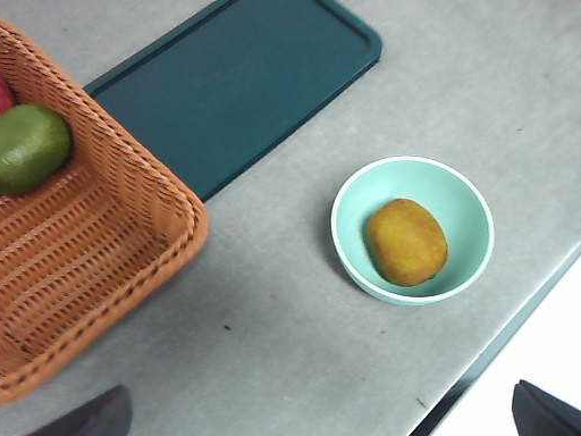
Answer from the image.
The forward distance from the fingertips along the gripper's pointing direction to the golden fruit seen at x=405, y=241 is 267 millimeters.
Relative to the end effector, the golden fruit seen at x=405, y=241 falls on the right.
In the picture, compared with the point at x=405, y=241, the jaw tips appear lower.
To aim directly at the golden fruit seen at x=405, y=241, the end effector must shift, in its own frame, down.
